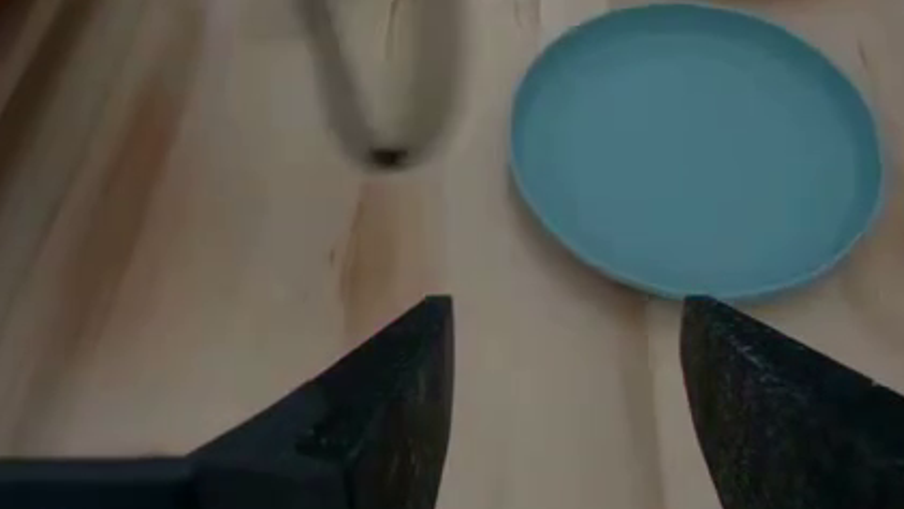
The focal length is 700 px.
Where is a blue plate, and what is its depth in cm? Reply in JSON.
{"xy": [698, 164], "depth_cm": 36.9}
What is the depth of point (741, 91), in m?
0.396
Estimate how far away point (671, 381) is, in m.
0.307
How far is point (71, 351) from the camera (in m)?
0.317
